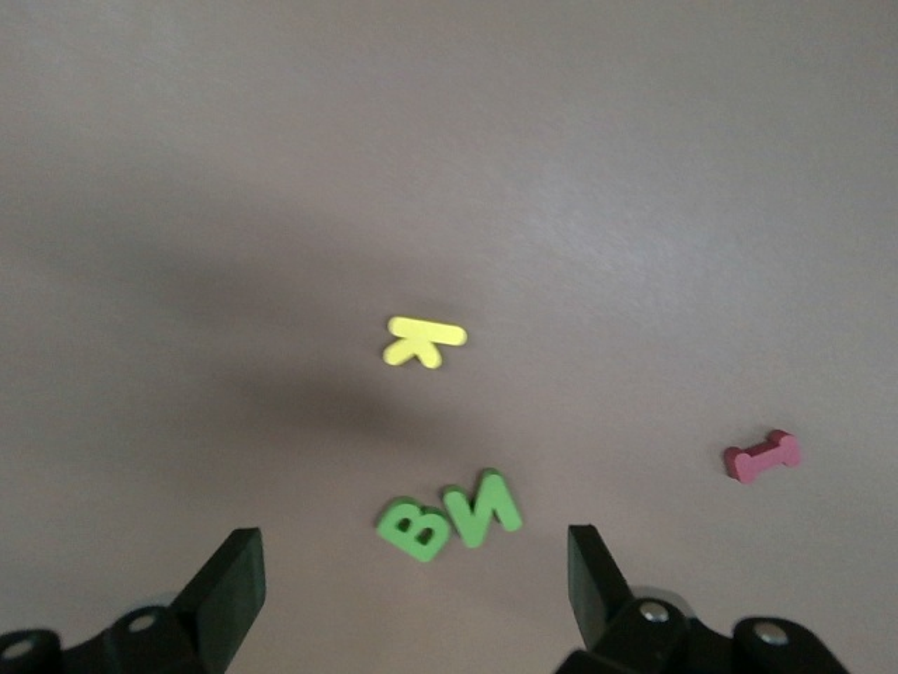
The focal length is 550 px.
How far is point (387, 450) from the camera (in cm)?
26.0
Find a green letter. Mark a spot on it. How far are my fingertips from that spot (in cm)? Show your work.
Where the fingertips would meet: pixel (416, 537), depth ≈ 16.4 cm
Green letter: pixel (494, 499), depth ≈ 25.9 cm
Ahead = object depth - fingertip depth = 25.9 - 16.4 = 9.5 cm
Right of the fingertips ≈ 3.1 cm
Down from the fingertips ≈ 1.7 cm
Distance = √(ahead² + right² + down²) = √(9.5² + 3.1² + 1.7²) = 10.1 cm
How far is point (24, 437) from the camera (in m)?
0.250
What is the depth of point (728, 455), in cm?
26.5
